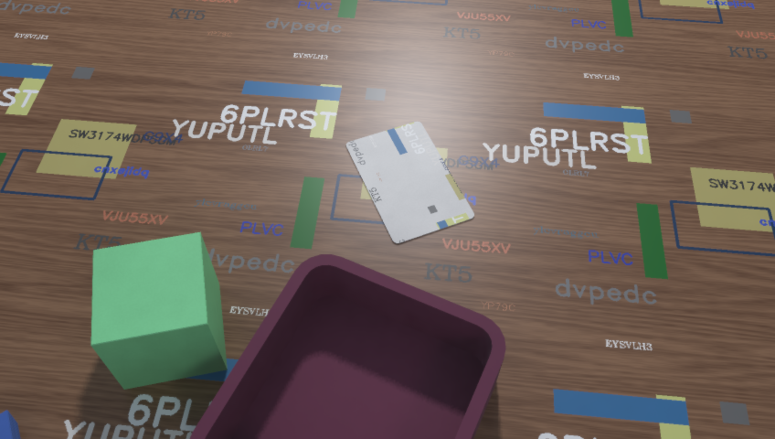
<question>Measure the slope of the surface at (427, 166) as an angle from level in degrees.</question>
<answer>0</answer>
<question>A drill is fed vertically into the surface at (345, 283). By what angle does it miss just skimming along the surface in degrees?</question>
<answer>0</answer>
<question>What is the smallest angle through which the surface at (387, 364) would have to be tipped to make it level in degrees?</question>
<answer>0</answer>
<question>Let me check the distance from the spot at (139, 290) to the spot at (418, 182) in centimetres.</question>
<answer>18.5</answer>
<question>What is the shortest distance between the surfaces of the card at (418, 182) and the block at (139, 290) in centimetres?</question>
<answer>10.4</answer>
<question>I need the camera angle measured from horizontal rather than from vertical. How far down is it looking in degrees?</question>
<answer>55</answer>
